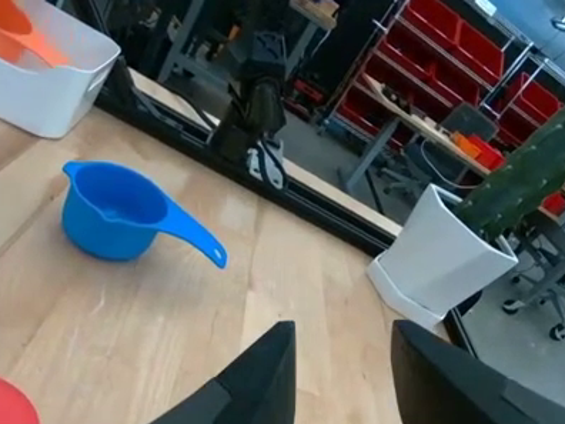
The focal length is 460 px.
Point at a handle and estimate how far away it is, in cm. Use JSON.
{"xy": [179, 226], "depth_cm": 37.3}
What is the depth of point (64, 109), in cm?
42.9
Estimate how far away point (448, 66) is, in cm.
375.1
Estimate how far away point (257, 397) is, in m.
0.067
